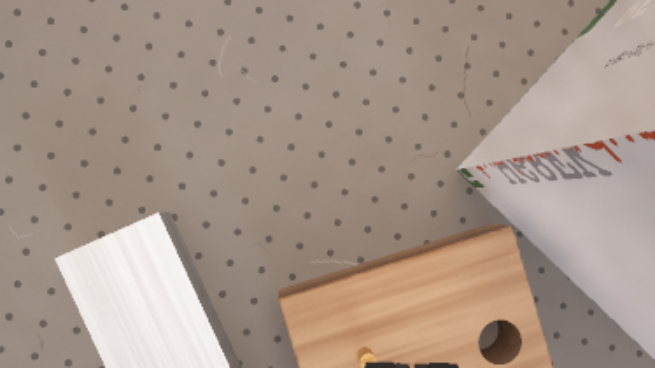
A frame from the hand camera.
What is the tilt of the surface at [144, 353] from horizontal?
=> About 0°.
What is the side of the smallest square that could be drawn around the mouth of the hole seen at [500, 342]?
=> About 1.2 centimeters.
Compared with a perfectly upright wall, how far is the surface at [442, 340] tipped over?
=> About 90°.
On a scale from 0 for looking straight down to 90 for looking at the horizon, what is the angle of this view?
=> About 4°.
